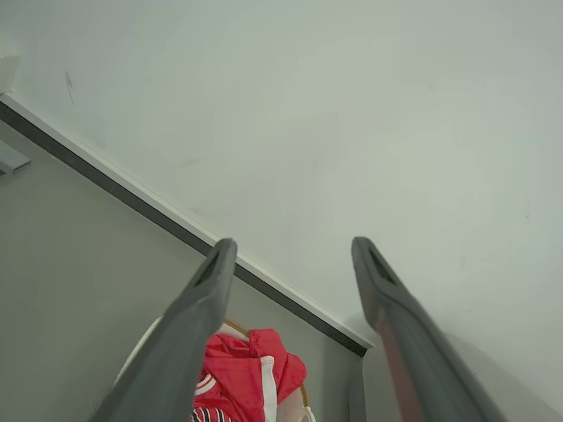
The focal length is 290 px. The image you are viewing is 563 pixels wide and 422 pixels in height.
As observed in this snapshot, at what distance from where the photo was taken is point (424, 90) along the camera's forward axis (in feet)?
1.641

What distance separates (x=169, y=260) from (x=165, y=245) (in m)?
0.041

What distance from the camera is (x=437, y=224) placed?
0.624 meters

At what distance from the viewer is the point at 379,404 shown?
1.927 ft

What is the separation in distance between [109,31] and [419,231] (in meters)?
0.730

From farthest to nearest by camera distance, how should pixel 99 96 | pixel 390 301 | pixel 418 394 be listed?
pixel 99 96
pixel 390 301
pixel 418 394

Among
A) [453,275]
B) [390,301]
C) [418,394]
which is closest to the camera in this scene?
[418,394]

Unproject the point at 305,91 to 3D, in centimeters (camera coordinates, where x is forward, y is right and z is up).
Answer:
(52.6, 4.4, 21.7)

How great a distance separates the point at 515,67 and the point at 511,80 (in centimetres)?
1.9

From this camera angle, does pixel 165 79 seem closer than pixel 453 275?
Yes

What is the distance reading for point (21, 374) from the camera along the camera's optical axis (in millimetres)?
381

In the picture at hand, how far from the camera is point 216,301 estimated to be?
8.5 centimetres

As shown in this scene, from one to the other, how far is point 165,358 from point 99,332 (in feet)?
1.753

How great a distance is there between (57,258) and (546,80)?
910mm

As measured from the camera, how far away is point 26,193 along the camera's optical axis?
552mm

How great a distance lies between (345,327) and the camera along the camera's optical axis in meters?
0.822

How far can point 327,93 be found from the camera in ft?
1.718

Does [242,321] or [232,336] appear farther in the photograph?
[242,321]

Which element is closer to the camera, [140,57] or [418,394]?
[418,394]

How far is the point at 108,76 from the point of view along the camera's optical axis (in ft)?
1.816

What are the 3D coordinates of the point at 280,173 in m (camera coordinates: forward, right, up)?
(0.611, -0.001, 0.078)

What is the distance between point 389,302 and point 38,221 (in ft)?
2.194

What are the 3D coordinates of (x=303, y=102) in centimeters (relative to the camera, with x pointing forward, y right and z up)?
(53.6, 4.1, 20.0)
